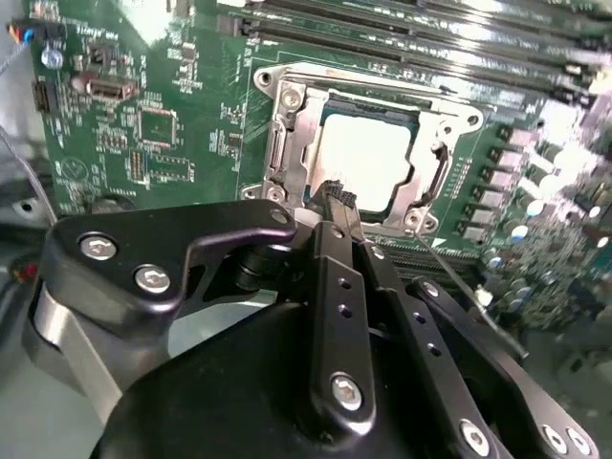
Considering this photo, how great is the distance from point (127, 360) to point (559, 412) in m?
0.098

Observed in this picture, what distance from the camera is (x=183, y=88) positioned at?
0.162m

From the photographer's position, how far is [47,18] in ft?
0.483

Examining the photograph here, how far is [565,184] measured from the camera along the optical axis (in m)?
0.187

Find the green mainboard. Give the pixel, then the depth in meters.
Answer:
(144, 125), 0.170 meters

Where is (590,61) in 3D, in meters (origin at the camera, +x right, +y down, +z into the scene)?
(0.114, -0.066, 0.150)

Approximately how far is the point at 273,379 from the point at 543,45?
167 mm

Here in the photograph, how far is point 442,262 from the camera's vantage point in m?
0.207

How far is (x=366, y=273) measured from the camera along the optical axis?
11.7cm

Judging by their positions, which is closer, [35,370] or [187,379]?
[187,379]

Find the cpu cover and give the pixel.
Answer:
(288, 129)

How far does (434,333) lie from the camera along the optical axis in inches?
3.68

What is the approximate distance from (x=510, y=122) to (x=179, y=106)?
5.85 inches

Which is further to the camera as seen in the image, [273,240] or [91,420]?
[91,420]

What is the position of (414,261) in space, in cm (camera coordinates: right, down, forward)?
(6.1, 1.9, 20.9)

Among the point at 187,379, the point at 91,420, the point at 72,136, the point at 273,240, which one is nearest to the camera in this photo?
the point at 187,379

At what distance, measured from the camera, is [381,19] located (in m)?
0.146

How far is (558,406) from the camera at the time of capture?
0.092 metres

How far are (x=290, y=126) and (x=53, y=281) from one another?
12.0 cm
